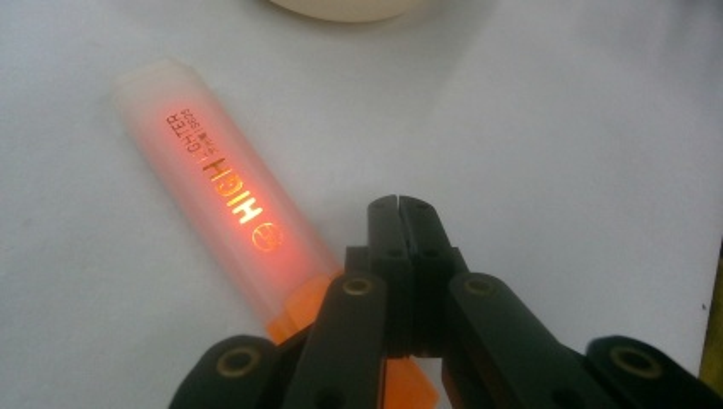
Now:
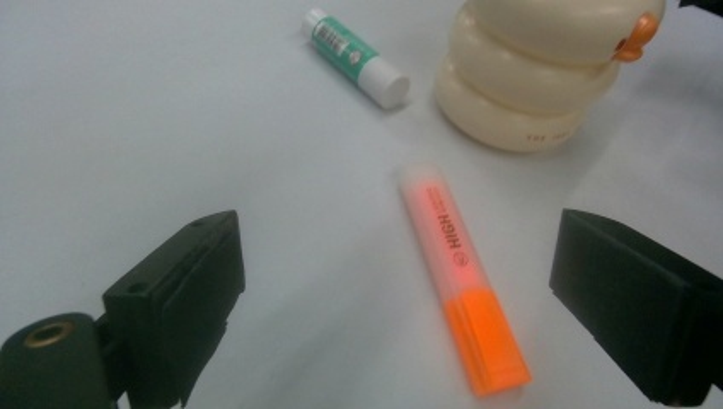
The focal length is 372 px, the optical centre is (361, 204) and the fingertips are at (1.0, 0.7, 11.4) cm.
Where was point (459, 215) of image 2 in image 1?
[252, 152]
